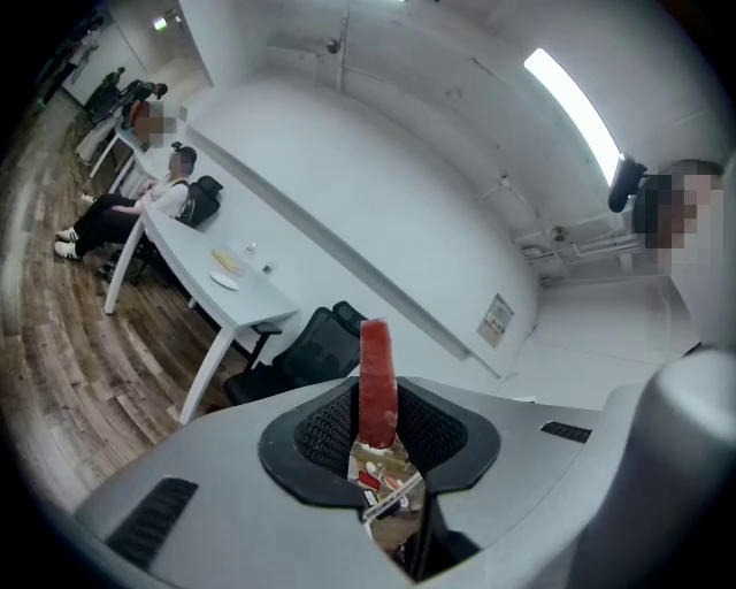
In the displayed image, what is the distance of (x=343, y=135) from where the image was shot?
1.476 metres

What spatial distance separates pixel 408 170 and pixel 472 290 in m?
1.425

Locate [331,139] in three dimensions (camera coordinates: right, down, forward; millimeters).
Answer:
(-415, -1613, 1455)

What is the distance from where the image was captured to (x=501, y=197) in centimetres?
155.9

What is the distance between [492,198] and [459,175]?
0.479 meters

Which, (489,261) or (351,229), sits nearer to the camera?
(351,229)

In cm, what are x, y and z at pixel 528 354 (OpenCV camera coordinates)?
(196.1, 77.5, 166.8)

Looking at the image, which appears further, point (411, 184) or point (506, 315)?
point (506, 315)

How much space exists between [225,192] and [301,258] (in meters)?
1.194

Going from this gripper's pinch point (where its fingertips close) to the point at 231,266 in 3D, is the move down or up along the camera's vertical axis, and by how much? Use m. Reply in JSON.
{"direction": "up", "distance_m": 0.220}

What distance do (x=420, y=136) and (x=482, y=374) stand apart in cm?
294.5

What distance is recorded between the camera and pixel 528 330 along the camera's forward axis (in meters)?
1.857

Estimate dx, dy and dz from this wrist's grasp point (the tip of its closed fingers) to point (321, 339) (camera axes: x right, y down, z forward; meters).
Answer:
(-0.365, 0.283, 1.088)

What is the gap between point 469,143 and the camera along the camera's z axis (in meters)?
1.308

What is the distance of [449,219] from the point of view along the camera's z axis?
1.648 meters

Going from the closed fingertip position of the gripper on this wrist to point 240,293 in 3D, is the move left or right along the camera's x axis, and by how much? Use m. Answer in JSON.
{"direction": "left", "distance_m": 0.692}

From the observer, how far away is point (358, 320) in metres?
1.362

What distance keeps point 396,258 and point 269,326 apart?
114.8 centimetres

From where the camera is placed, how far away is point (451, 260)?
64.50 inches

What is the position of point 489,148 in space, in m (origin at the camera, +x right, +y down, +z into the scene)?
(1.160, -1.421, 1.218)

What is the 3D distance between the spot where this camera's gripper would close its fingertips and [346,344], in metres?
1.217

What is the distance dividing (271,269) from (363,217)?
0.971 meters

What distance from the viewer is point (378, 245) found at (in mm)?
1515

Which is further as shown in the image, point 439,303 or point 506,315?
point 506,315

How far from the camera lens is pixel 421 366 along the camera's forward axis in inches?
67.09
